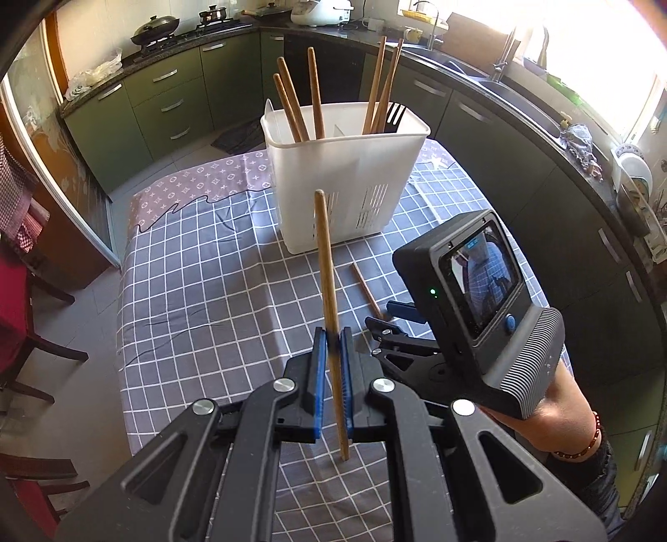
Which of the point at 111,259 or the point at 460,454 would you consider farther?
the point at 111,259

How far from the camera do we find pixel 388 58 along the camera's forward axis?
67.6cm

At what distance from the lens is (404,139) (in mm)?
190

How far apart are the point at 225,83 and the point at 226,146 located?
0.45 metres

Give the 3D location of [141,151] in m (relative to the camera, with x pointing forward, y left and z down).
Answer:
(1.147, 1.189, -0.764)

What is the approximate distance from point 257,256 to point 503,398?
28.1 cm

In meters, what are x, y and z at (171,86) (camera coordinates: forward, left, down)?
(0.959, 0.915, -1.072)

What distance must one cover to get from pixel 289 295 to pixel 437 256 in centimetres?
19.4

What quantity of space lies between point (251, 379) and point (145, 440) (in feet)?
0.51

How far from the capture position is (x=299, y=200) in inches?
8.70

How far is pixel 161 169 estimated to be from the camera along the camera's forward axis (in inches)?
53.61

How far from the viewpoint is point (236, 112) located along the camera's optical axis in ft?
4.74

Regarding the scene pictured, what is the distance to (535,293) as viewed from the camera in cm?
30.7

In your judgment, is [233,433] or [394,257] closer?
[233,433]

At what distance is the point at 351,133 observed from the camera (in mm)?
231

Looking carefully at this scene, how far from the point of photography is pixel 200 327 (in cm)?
25.2

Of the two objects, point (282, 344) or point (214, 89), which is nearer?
point (282, 344)

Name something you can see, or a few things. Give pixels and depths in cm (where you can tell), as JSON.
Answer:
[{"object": "table", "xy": [200, 292], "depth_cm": 27.2}, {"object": "wooden chopstick", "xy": [326, 267]}, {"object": "counter", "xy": [540, 138]}, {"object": "white utensil holder", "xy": [342, 183], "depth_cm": 21.9}]
